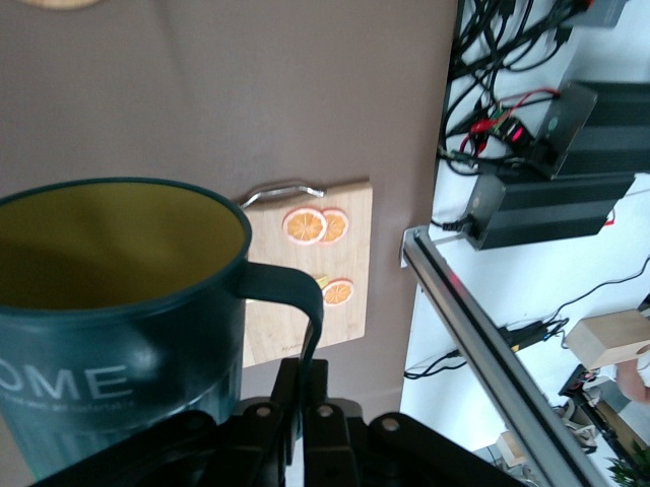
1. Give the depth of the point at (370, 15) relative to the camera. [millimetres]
Looks like 388 millimetres.
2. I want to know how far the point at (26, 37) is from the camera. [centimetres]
It's about 32.4 centimetres away.
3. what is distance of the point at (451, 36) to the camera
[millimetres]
Its depth is about 423 millimetres.
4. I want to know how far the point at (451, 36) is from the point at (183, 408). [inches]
approx 17.7 inches
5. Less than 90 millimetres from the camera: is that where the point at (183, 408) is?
no
